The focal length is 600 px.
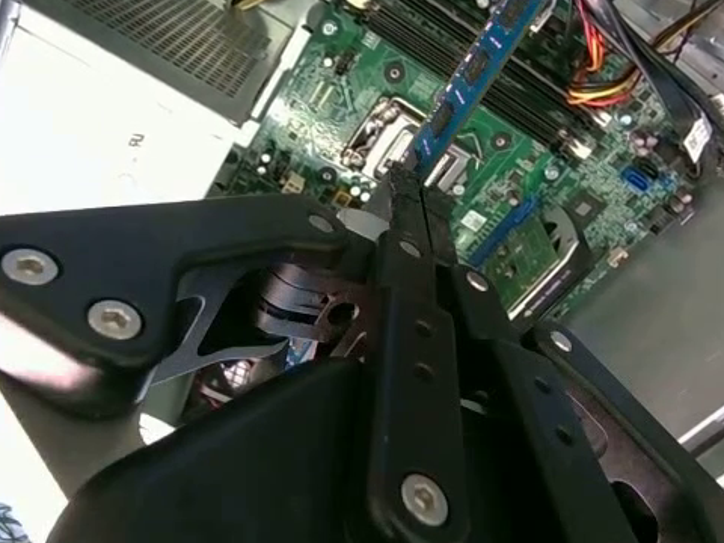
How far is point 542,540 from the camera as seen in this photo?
7.2 centimetres

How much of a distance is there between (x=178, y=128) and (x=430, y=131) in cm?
8.8

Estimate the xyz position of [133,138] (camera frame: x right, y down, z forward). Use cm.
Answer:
(-7.8, -4.6, 20.4)

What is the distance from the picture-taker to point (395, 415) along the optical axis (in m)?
0.074

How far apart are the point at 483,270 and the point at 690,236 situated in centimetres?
12.2

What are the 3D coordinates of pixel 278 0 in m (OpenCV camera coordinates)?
(-0.045, -0.145, 0.316)

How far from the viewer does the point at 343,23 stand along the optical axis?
0.313m

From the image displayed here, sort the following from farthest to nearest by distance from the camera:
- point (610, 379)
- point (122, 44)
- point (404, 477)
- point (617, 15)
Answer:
point (617, 15) > point (122, 44) > point (610, 379) > point (404, 477)

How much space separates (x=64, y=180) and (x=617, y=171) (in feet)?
0.972

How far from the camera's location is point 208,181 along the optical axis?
213 mm

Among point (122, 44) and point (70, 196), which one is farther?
point (70, 196)

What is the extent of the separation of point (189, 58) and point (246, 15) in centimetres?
9.3

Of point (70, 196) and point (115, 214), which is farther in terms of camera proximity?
point (70, 196)

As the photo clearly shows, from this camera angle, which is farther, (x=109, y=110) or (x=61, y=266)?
(x=109, y=110)

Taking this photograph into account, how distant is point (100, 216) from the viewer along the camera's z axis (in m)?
0.089

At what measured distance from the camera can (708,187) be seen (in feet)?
1.154

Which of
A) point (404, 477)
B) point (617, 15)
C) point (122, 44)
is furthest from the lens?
point (617, 15)

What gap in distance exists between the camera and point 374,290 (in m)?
0.106

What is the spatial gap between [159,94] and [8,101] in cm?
5.2

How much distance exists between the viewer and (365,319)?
0.100 metres

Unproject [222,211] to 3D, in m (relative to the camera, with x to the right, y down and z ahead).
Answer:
(-0.024, -0.010, 0.103)

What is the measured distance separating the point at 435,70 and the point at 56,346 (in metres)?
0.290

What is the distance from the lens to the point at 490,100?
329 millimetres
